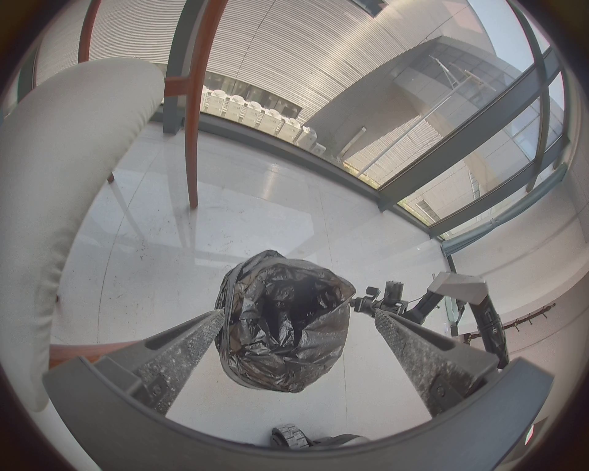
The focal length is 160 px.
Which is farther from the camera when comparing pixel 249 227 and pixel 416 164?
pixel 416 164

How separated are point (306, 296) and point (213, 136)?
83.2cm

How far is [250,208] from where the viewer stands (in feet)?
2.04

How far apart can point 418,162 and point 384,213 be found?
0.52 m

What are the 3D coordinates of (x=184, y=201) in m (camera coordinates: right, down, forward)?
(-0.378, -0.121, 0.482)

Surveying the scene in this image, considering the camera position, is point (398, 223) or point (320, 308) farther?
point (398, 223)

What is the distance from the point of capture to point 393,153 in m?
0.90

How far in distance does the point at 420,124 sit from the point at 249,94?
98.1cm

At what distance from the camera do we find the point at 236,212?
57.8cm

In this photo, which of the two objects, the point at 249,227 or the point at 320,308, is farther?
the point at 249,227

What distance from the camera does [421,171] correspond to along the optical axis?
2.921 ft

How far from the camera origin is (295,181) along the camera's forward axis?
849 mm

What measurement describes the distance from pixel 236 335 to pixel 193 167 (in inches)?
14.43

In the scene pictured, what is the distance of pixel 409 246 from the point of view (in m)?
1.33

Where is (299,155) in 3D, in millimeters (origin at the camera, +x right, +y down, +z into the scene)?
(32, -458, 850)

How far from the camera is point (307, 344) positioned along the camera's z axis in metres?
0.24

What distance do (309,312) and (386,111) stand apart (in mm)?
1010

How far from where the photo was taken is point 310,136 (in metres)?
0.80

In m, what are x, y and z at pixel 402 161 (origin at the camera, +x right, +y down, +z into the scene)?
(0.788, -0.538, 0.952)

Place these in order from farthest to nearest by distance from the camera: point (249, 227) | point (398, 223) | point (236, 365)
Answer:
point (398, 223)
point (249, 227)
point (236, 365)

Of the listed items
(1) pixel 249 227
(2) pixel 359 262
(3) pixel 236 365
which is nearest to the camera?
(3) pixel 236 365

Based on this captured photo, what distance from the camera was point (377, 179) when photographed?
3.675ft

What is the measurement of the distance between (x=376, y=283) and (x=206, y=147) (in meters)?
1.13
